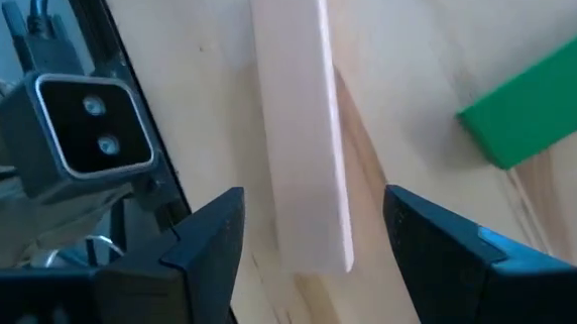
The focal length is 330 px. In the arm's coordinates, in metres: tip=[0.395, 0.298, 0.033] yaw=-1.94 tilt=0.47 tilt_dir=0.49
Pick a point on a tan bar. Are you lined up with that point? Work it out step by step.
Tan bar: pixel (301, 132)
Spot straight below the gripper: (332, 186)
Offset right in the image ≈ -0.013 m
Offset up in the image ≈ 0.022 m
Image right, in the arm's axes = (cos(yaw), sin(yaw)) = (cos(-1.94), sin(-1.94)) = (-0.361, -0.933)
Image up, in the arm's axes = (-sin(yaw), cos(yaw)) = (0.933, -0.361)
Move = offset right × image right + offset up × image up = -0.013 × (-0.361, -0.933) + 0.022 × (0.933, -0.361) = (0.025, 0.004) m
Target = tip + move = (0.395, 0.298) + (0.025, 0.004) = (0.420, 0.302) m
Length of the move = √(0.025² + 0.004²) = 0.025 m
Lined up (within 0.02 m)? 0.025 ≥ 0.02, so no
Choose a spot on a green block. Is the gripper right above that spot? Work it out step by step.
Green block: pixel (543, 107)
Spot straight below the gripper: (332, 186)
Offset right in the image ≈ 0.069 m
Offset up in the image ≈ 0.031 m
Image right, in the arm's axes = (cos(yaw), sin(yaw)) = (cos(-1.94), sin(-1.94)) = (-0.361, -0.933)
Image up, in the arm's axes = (-sin(yaw), cos(yaw)) = (0.933, -0.361)
Move = offset right × image right + offset up × image up = 0.069 × (-0.361, -0.933) + 0.031 × (0.933, -0.361) = (0.004, -0.076) m
Target = tip + move = (0.395, 0.298) + (0.004, -0.076) = (0.399, 0.222) m
Length of the move = √(0.004² + (-0.076)²) = 0.076 m
Lined up (within 0.02 m)? 0.076 ≥ 0.02, so no
